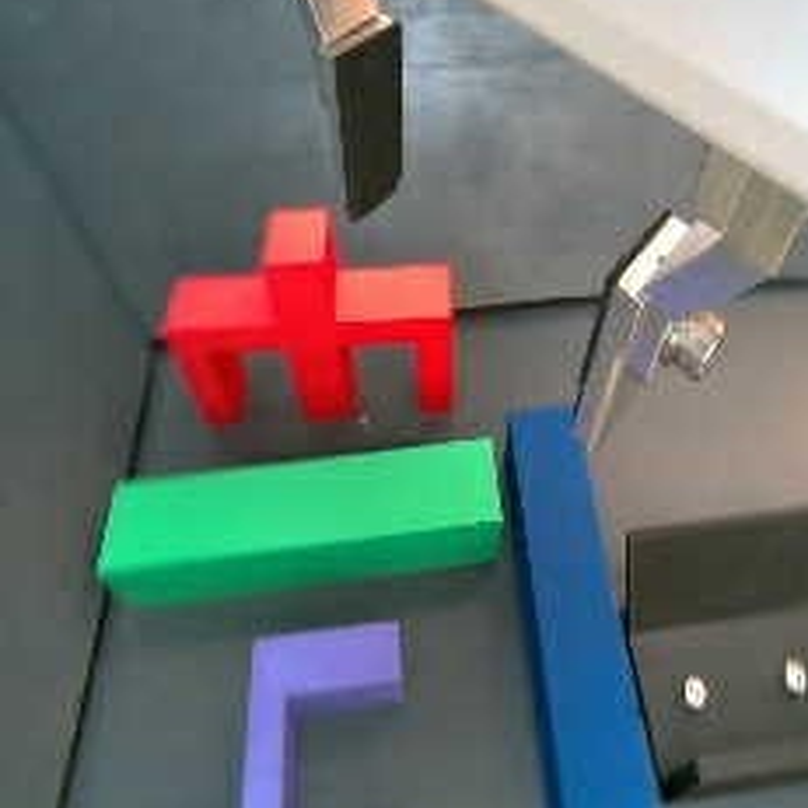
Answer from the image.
The green bar length? Measure in centimetres.
Answer: 19.8 centimetres
Range to the green bar? Measure in centimetres.
Answer: 27.3 centimetres
